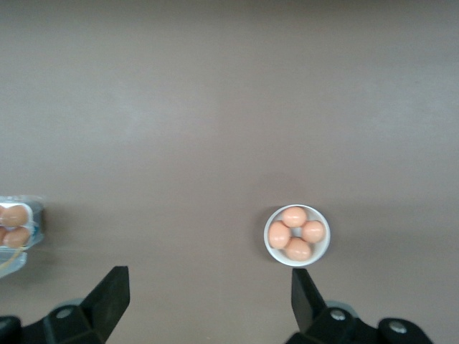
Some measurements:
What distance separates the top egg near <294, 215> from the small light-brown oval egg near <15, 239>?
=> Around 54.6 centimeters.
Let me know whether the top egg near <294, 215> exceeds 10 centimeters in width.
=> Nope.
Estimate depth: the top egg near <294, 215>.
=> Around 51.5 centimeters.
